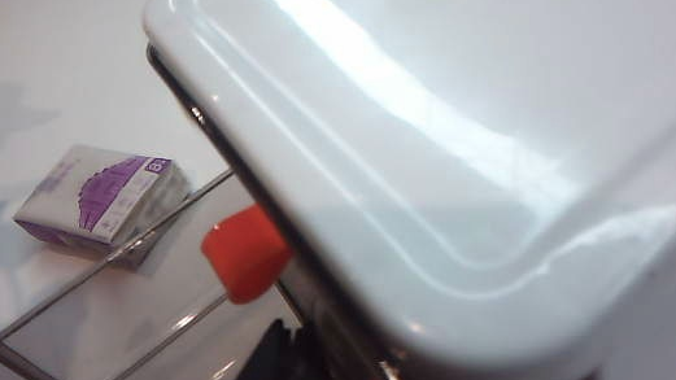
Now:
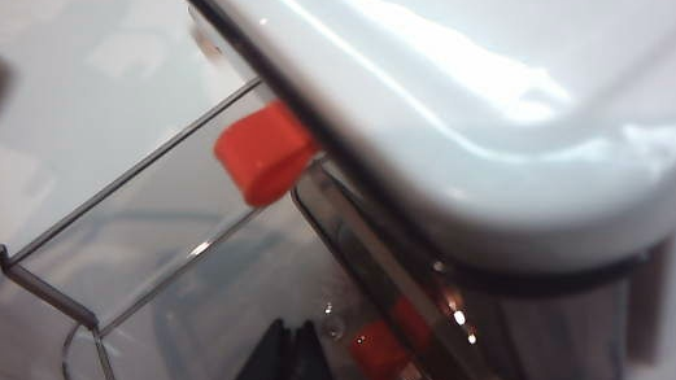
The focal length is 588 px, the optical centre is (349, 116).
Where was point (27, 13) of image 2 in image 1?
[12, 69]
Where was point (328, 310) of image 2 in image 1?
out of view
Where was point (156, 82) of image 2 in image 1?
[139, 144]
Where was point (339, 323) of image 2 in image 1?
out of view
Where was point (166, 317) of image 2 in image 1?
out of view
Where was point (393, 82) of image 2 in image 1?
[369, 215]
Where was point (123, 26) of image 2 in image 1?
[108, 86]
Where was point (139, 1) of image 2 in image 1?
[125, 62]
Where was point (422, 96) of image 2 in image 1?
[393, 231]
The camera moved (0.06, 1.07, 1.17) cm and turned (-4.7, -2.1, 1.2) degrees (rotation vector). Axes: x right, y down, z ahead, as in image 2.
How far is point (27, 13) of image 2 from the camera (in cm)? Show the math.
Match in image 1: (12, 69)
Lens distortion: small
Without the rotation = (12, 69) rotated by (4.7, 2.1, -1.2) degrees = (36, 28)
Disparity in y = 28 - 13 = 15 px
Pixels from centre = 28 - 116 = -88 px
Depth = (focal length × move down - pixels from centre × move ahead) / disparity = (588 × 1.07 - (-88) × 1.17) / 15 = (629.16 - (-102.96)) / 15 = 732.12 / 15 = 48.8 cm
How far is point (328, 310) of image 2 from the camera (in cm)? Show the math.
Match in image 1: out of view, so can't triangulate
Depth ≈ 22.8 cm
